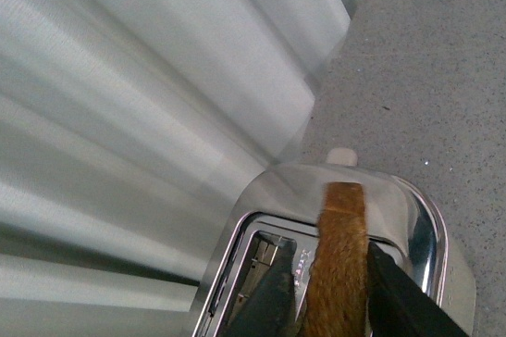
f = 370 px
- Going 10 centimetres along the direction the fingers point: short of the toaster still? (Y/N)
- N
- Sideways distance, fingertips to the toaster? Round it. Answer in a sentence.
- The sideways correction needed to align the end effector with the toaster is 6 centimetres to the right.
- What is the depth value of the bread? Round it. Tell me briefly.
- The camera depth at the bread is 9 centimetres.
